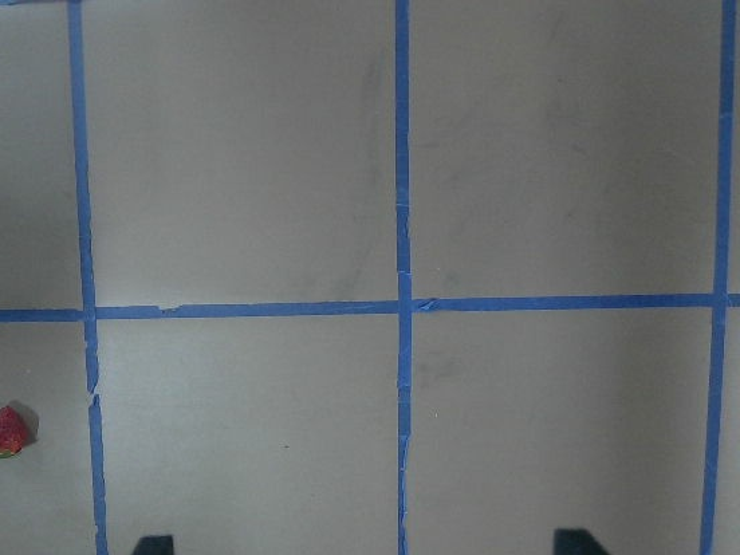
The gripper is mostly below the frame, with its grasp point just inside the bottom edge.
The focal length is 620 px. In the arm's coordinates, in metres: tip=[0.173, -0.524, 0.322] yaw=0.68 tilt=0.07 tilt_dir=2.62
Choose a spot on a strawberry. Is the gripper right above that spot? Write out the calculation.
Strawberry: pixel (6, 435)
Spot straight below the gripper: (344, 381)
Error right in the picture ≈ -0.255 m
Error up in the picture ≈ -0.033 m
Picture right, in the arm's axes = (cos(yaw), sin(yaw)) = (cos(0.68), sin(0.68)) = (0.778, 0.629)
Picture up, in the arm's axes = (-sin(yaw), cos(yaw)) = (-0.629, 0.778)
Move = error right × picture right + error up × picture up = -0.255 × (0.778, 0.629) + (-0.033) × (-0.629, 0.778) = (-0.178, -0.186) m
Target = tip + move = (0.173, -0.524) + (-0.178, -0.186) = (-0.005, -0.710) m
Length of the move = √((-0.178)² + (-0.186)²) = 0.257 m
Lined up (within 0.02 m)? 0.257 ≥ 0.02, so no
